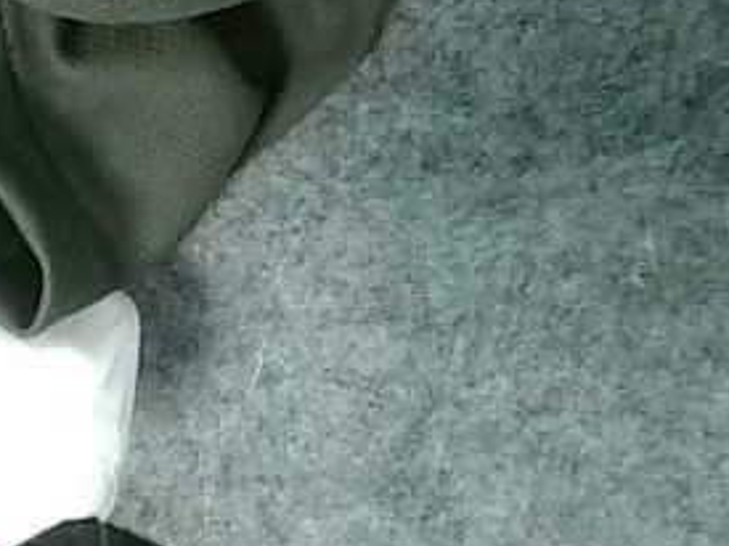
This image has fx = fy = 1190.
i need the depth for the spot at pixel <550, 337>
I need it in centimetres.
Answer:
21
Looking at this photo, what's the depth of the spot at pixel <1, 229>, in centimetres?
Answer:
17
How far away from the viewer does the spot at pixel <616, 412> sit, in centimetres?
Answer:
22
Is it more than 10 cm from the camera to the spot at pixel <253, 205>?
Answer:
yes
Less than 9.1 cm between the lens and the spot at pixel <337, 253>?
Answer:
no
